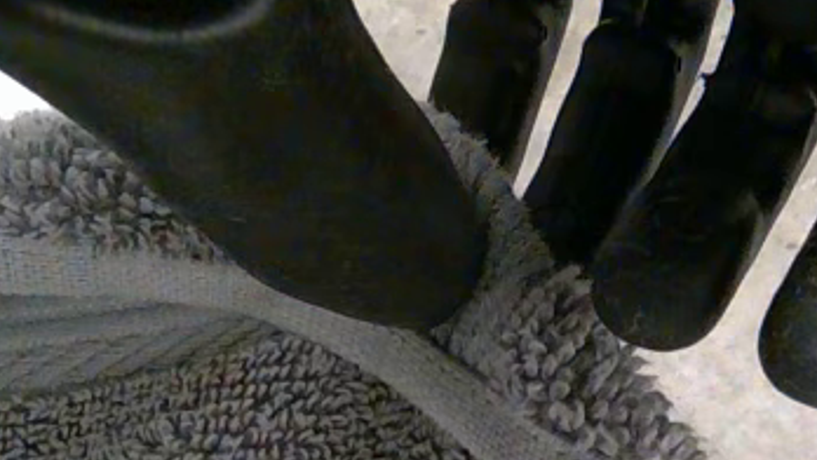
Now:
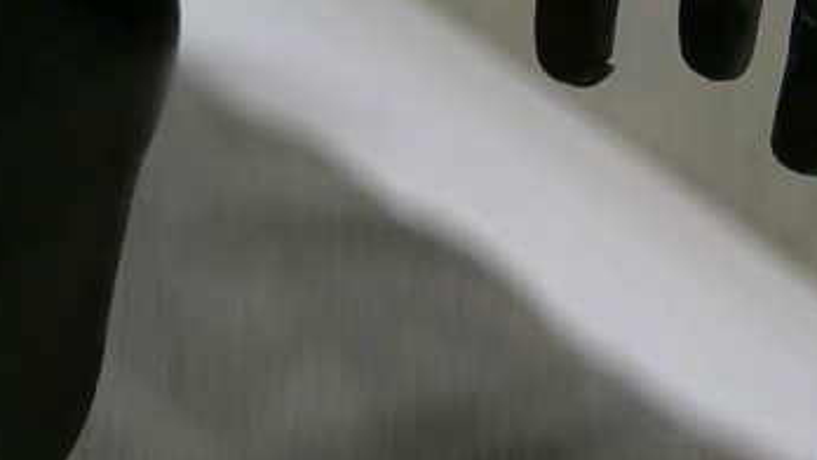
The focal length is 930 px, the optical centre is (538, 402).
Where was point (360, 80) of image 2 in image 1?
out of view
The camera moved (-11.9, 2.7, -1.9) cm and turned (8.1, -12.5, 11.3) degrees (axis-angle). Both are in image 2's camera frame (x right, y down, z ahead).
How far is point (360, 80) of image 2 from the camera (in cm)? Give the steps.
Same point in image 1: out of view, so can't triangulate
Depth by eye ≈ 62.5 cm
